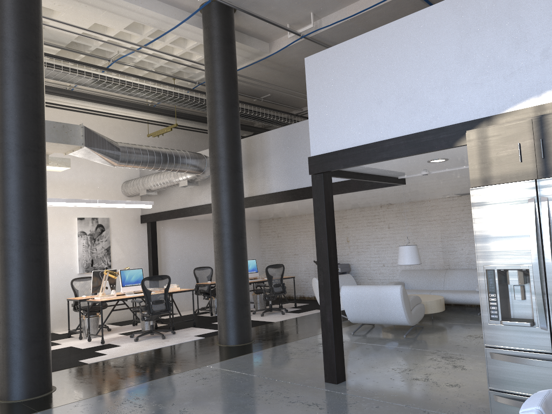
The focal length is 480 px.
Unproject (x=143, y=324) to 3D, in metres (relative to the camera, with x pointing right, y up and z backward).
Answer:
(-2.52, -2.09, -9.09)

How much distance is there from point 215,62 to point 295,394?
521 centimetres

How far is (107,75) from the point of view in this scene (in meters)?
9.01

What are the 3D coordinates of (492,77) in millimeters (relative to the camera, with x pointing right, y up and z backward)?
(1758, 1113, -3883)

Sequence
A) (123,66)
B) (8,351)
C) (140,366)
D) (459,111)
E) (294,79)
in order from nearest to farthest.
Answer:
(459,111) < (8,351) < (140,366) < (123,66) < (294,79)

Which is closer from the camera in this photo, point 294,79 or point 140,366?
point 140,366

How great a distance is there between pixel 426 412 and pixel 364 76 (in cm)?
312

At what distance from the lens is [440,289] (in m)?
9.82

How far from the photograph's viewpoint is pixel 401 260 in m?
8.60

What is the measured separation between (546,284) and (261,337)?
17.7 ft

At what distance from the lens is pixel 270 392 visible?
4.78 meters

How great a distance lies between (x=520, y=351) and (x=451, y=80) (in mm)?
2289

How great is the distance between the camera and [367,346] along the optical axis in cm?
663

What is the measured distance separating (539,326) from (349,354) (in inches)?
135

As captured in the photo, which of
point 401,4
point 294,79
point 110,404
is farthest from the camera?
point 294,79

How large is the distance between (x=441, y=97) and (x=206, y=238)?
9.25 meters

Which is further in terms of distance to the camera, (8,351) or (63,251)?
(63,251)

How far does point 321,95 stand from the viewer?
16.7ft

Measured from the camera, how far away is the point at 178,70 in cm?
988

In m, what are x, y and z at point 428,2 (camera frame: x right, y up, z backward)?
(2.33, 3.23, -7.30)

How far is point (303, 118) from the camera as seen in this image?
12.6 meters

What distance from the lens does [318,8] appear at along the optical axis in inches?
318

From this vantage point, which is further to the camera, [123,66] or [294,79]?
[294,79]
